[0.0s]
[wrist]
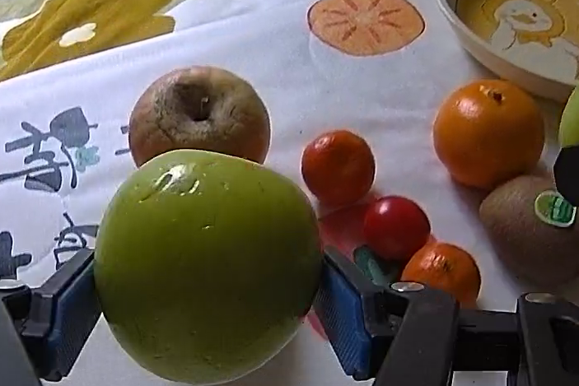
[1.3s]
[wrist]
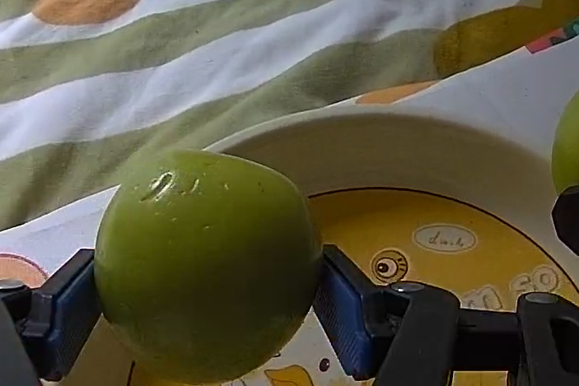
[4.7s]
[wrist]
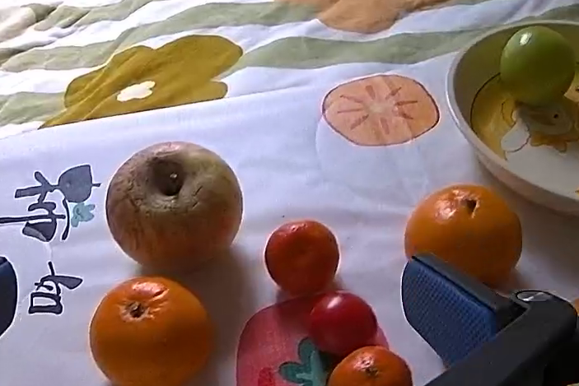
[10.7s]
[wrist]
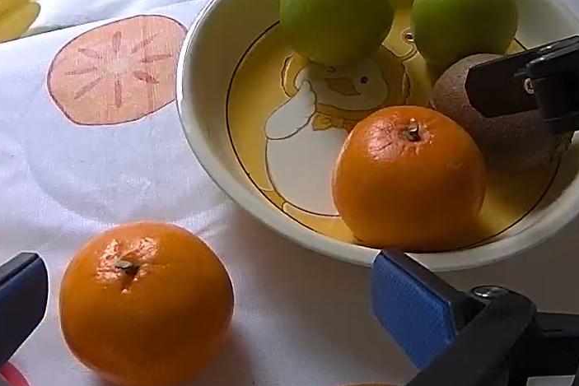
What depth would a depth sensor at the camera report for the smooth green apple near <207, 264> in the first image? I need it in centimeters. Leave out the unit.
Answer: 12.0
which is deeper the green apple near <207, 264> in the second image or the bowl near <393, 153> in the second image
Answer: bowl
